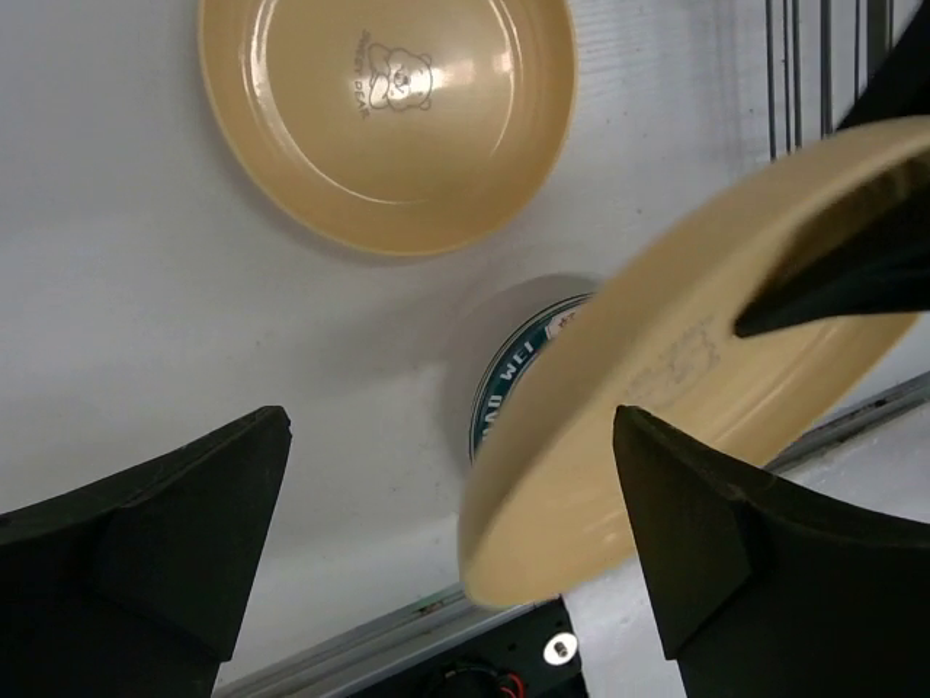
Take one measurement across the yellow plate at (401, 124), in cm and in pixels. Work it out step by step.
Actual size ≈ 18.9 cm
Opposite edges: (223, 127), (567, 127)
Apparent size = 567 - 223 = 344 px
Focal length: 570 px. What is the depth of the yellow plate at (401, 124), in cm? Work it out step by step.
Depth = focal length · actual size / apparent size = 570 · 18.9 / 344 = 31.3 cm
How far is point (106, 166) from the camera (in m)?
0.29
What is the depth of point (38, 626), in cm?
6.6
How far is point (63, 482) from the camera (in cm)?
31.5
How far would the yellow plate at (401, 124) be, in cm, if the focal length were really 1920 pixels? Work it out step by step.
Depth = focal length · actual size / apparent size = 1920 · 18.9 / 344 = 105.5 cm
